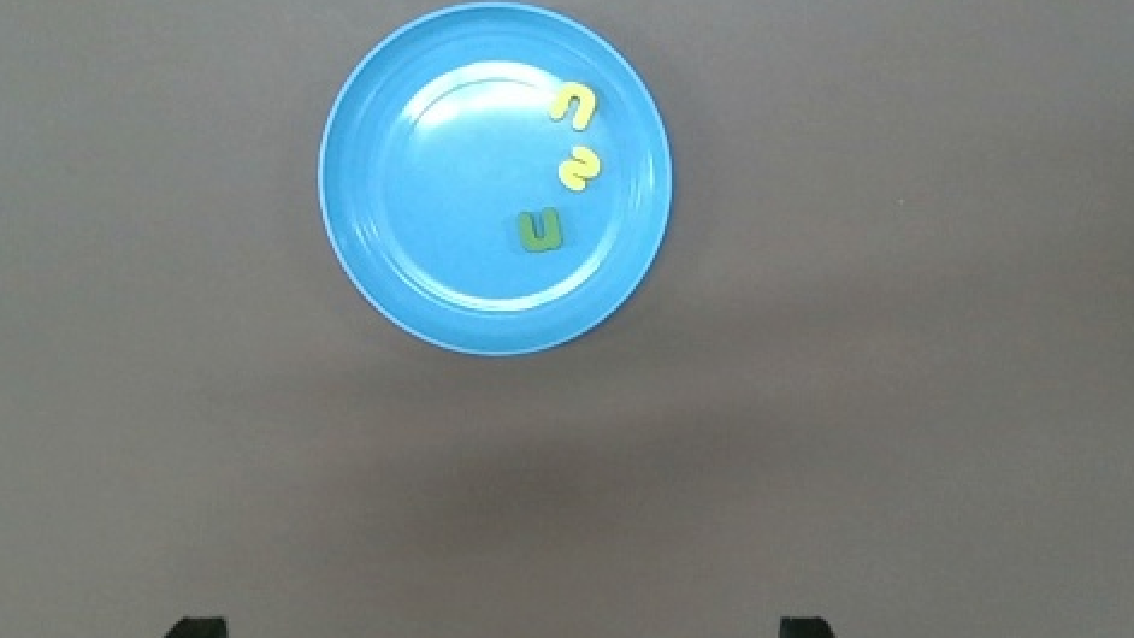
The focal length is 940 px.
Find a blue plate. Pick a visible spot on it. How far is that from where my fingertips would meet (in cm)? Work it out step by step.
Where the fingertips would meet: at (507, 637), depth ≈ 16.4 cm
Blue plate: at (497, 155), depth ≈ 53.9 cm
Ahead = object depth - fingertip depth = 53.9 - 16.4 = 37.5 cm
Right of the fingertips ≈ -2.9 cm
Down from the fingertips ≈ -13.7 cm
Total distance = √(ahead² + right² + down²) = √(37.5² + (-2.9)² + (-13.7)²) = 40.0 cm
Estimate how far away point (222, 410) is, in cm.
56.6
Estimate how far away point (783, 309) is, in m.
0.561
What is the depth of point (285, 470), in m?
0.573
